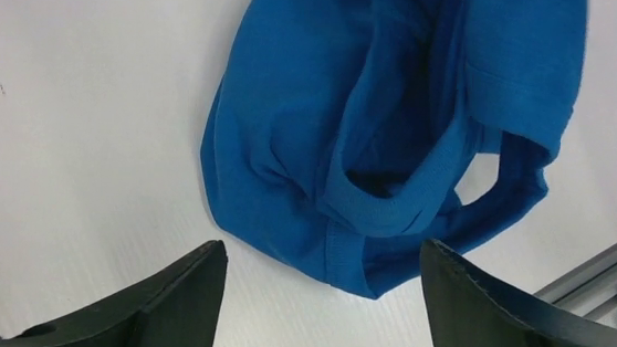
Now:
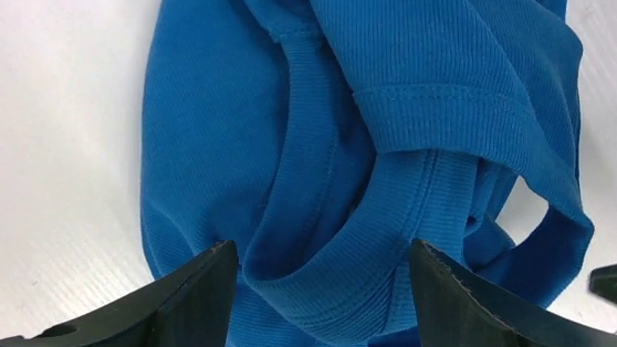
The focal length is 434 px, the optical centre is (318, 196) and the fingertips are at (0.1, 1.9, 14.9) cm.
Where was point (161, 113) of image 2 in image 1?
[252, 48]
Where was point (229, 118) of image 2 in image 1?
[302, 64]
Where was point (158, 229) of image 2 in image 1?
[225, 124]
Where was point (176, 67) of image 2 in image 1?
[267, 23]
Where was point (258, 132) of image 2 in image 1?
[319, 78]
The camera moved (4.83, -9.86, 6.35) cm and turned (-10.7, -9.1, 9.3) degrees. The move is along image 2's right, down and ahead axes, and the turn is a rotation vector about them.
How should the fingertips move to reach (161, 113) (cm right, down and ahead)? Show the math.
Match in image 1: (252, 48)
Lens distortion: small
Corrected for the turn = (252, 48) rotated by (10.7, 9.1, -9.3) degrees = (287, -38)
Shift in y = -38 - 113 = -151 px
Pixels from centre = -38 - 196 = -234 px
Depth = (focal length * move down - pixels from centre * move ahead) / shift = (434 * (-9.86) - (-234) * 6.35) / (-151) = (-4279.24 - (-1485.9)) / (-151) = -2793.34 / (-151) = 18.5 cm
Right of the camera = (x - centre x) * depth / focal length = (161 - 318) * 18.5 / 434 = -6.7 cm
Down from the camera = (y - centre y) * depth / focal length = (113 - 196) * 18.5 / 434 = -3.5 cm
From the fingertips = (right, down, depth) - fingertips = (-6.7, -3.5, 18.5) - (0.1, 1.9, 14.9) = (-6.8, -5.4, 3.6) cm
Is that point where the fingertips would close? no
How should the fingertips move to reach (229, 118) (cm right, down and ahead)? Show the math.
Match in image 1: (302, 64)
Lens distortion: small
Corrected for the turn = (302, 64) rotated by (10.7, 9.1, -9.3) degrees = (343, -32)
Shift in y = -32 - 118 = -150 px
Pixels from centre = -32 - 196 = -228 px
Depth = (focal length * move down - pixels from centre * move ahead) / shift = (434 * (-9.86) - (-228) * 6.35) / (-150) = (-4279.24 - (-1447.8)) / (-150) = -2831.44 / (-150) = 18.9 cm
Right of the camera = (x - centre x) * depth / focal length = (229 - 318) * 18.9 / 434 = -3.9 cm
Down from the camera = (y - centre y) * depth / focal length = (118 - 196) * 18.9 / 434 = -3.4 cm
From the fingertips = (right, down, depth) - fingertips = (-3.9, -3.4, 18.9) - (0.1, 1.9, 14.9) = (-4.0, -5.3, 4.0) cm
Is that point where the fingertips would close? no
